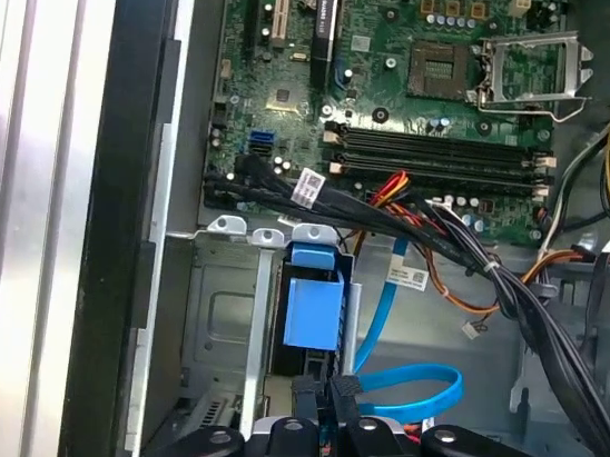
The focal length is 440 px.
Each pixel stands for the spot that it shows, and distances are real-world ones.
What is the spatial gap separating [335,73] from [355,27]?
44 mm

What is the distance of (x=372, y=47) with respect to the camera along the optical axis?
1.054 ft

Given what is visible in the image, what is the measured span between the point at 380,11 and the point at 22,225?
31.3cm

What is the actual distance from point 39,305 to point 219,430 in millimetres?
286

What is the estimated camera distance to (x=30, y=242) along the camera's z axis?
0.33 metres

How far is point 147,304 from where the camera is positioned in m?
0.16

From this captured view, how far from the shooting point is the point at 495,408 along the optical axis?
329 millimetres

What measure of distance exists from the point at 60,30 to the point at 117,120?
0.804 feet

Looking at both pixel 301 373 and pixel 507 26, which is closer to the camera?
pixel 301 373

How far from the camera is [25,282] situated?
32.9 cm

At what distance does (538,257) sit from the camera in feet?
0.99

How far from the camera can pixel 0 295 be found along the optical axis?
32.8cm

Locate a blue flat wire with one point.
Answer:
(420, 409)

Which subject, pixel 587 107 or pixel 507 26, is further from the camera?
pixel 507 26

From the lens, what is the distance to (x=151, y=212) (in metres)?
0.16

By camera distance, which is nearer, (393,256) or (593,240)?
(393,256)

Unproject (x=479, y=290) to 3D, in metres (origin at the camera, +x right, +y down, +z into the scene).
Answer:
(0.128, 0.046, 0.327)

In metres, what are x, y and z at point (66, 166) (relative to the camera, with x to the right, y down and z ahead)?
(-0.183, -0.048, 0.332)
